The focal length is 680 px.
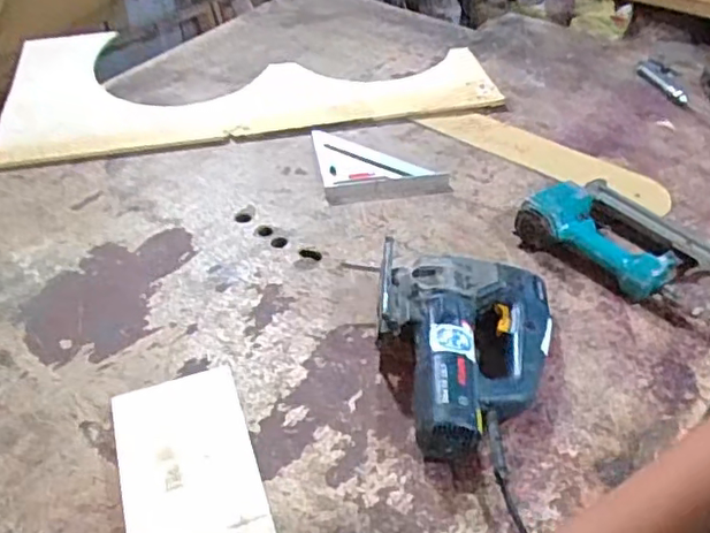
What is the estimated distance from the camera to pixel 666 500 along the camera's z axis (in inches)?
16.10

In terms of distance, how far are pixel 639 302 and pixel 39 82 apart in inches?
41.50

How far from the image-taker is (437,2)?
8.860ft

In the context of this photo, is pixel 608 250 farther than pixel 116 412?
Yes

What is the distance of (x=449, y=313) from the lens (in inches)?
28.19

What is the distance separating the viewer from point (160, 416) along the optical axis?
684 millimetres

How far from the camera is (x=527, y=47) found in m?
1.243

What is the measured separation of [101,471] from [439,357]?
353mm

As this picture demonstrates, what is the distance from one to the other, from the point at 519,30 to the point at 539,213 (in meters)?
0.600

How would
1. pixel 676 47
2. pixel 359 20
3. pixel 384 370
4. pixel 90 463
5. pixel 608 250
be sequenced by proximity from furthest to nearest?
pixel 676 47 > pixel 359 20 > pixel 608 250 > pixel 384 370 > pixel 90 463

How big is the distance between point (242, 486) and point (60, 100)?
840 mm

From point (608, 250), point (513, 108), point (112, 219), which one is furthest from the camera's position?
point (513, 108)

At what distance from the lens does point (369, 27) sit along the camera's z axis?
1328mm

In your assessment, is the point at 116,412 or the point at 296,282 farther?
the point at 296,282

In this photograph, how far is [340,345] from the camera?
77.6 cm

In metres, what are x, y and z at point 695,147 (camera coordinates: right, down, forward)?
(0.505, -0.176, 1.019)

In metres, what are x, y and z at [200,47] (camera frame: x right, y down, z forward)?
(-0.287, -0.406, 1.269)

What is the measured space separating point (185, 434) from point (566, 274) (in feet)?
1.619

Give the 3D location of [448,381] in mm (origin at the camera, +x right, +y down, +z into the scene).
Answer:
(90, 111, 652)

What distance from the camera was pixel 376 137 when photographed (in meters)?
1.068

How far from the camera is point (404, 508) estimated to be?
635mm

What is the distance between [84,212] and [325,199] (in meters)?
0.337
